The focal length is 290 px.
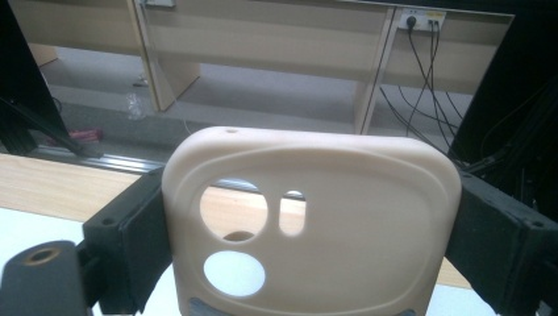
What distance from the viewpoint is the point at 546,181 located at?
95.0 centimetres

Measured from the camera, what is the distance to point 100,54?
2.315 metres

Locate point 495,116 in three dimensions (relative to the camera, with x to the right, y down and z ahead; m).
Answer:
(0.806, -0.155, 1.056)

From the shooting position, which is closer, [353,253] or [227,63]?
[353,253]

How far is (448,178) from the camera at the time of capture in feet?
0.249

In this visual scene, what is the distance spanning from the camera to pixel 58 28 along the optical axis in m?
1.474

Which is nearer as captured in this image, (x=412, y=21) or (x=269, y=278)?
(x=269, y=278)

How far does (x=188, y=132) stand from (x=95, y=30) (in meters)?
0.686

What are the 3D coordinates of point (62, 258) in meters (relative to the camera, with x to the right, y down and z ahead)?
(-0.044, 0.020, 0.058)

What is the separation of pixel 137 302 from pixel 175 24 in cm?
153.6

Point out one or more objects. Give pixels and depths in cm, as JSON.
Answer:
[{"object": "beige phone case", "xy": [316, 223], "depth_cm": 7.9}]

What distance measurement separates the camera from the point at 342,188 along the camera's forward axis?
7.6cm

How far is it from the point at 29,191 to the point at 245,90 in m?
1.700

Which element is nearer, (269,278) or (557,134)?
(269,278)

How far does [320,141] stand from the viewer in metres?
0.073

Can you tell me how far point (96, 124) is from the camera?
1.570 metres

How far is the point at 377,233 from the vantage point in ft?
0.262

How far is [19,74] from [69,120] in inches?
21.08
